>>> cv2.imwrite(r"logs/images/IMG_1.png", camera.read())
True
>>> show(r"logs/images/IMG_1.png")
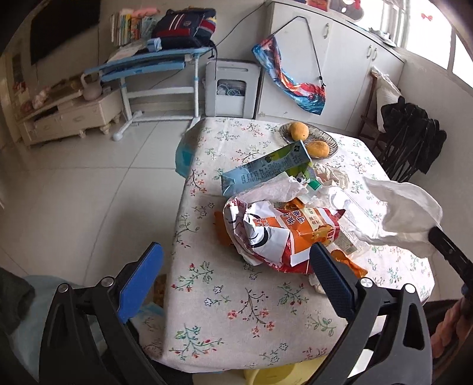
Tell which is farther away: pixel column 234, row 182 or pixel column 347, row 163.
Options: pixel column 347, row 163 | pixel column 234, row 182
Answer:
pixel column 347, row 163
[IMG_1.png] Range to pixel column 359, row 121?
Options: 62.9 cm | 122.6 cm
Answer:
122.6 cm
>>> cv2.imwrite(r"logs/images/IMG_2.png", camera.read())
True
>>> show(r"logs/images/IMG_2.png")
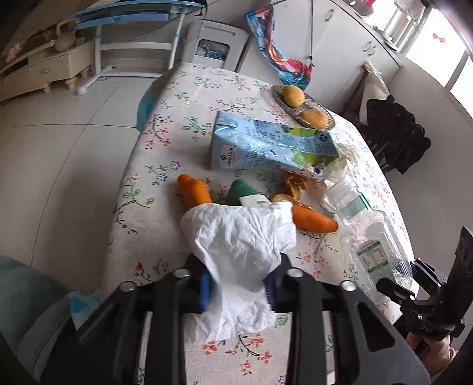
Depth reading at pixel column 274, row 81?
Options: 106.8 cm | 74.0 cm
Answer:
106.8 cm
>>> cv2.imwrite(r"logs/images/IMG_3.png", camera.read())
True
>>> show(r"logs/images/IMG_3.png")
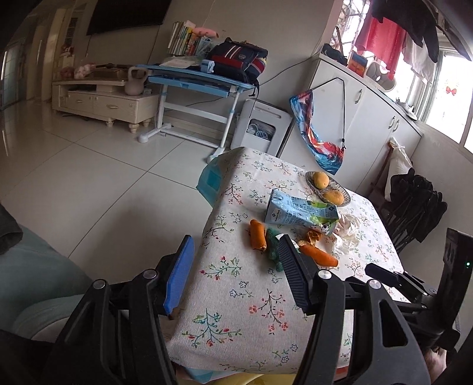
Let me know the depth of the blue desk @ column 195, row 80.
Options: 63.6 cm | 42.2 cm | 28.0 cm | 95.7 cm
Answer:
95.7 cm
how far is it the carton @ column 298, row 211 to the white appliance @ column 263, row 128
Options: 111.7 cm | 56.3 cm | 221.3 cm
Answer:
111.7 cm
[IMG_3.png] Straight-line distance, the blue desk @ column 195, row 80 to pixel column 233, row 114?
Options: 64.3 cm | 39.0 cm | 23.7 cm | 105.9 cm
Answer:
39.0 cm
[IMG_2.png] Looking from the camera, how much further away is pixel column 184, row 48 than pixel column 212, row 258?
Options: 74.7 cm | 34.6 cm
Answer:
74.7 cm
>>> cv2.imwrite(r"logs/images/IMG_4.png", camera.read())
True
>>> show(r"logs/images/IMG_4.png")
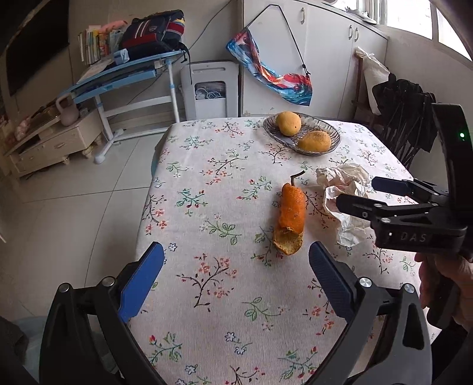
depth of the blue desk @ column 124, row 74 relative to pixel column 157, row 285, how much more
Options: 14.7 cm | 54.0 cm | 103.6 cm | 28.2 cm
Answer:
54.0 cm
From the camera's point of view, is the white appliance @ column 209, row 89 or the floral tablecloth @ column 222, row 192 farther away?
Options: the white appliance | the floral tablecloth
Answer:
the white appliance
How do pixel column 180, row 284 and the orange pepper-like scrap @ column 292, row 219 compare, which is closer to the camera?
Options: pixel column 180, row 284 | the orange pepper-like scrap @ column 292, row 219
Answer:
pixel column 180, row 284
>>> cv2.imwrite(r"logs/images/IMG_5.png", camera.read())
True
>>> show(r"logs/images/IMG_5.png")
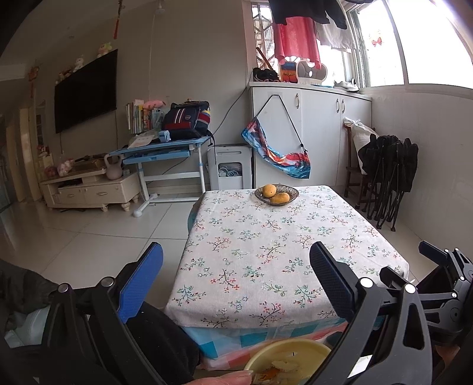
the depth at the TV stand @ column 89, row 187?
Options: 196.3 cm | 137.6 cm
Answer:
137.6 cm
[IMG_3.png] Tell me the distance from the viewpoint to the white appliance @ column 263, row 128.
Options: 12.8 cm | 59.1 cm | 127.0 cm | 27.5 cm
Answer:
127.0 cm
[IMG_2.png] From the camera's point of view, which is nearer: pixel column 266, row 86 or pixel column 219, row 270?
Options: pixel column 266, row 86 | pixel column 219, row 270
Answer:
pixel column 219, row 270
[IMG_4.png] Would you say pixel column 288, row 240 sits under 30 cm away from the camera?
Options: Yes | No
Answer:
Yes
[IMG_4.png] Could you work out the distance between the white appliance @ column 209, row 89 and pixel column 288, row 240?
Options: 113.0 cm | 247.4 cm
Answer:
113.0 cm
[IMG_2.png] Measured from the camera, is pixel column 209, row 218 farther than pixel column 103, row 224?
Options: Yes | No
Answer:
No
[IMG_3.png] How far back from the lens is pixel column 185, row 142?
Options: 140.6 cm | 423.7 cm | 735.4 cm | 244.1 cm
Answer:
140.6 cm
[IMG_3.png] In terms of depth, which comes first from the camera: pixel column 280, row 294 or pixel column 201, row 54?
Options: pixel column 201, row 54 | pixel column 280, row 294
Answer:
pixel column 280, row 294
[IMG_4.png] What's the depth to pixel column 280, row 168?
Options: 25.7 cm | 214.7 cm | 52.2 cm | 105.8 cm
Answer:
25.7 cm
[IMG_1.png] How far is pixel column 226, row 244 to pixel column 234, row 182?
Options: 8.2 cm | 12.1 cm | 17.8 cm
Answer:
8.2 cm
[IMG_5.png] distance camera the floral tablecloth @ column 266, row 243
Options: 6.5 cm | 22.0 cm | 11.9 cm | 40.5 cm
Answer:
40.5 cm
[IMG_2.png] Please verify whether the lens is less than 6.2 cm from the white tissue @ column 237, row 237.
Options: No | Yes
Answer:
No
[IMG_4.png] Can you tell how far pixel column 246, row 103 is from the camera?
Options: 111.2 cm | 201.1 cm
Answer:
111.2 cm
